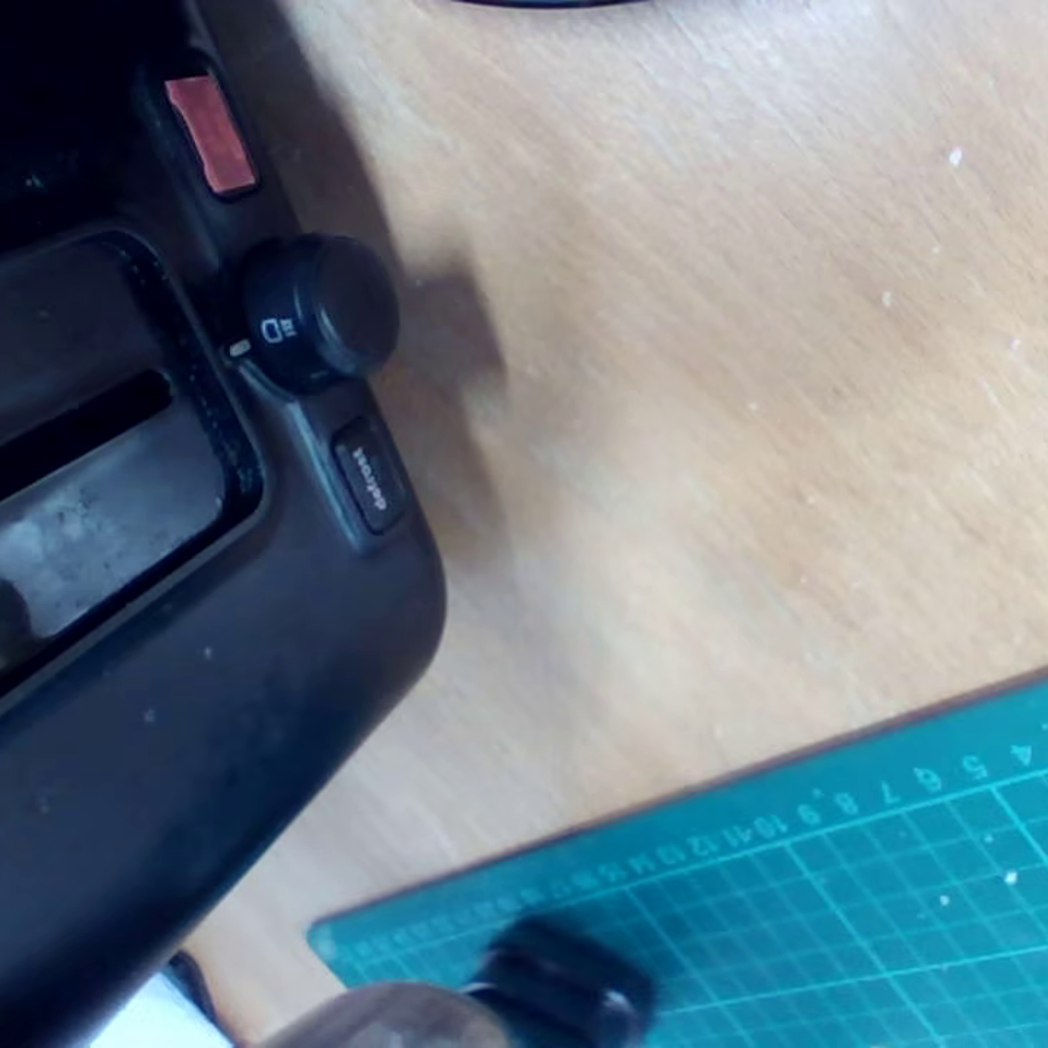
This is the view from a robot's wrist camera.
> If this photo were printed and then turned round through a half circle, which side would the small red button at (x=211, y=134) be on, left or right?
Right.
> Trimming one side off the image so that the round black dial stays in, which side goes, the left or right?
Right.
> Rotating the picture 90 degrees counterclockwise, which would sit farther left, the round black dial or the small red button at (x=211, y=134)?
The small red button.
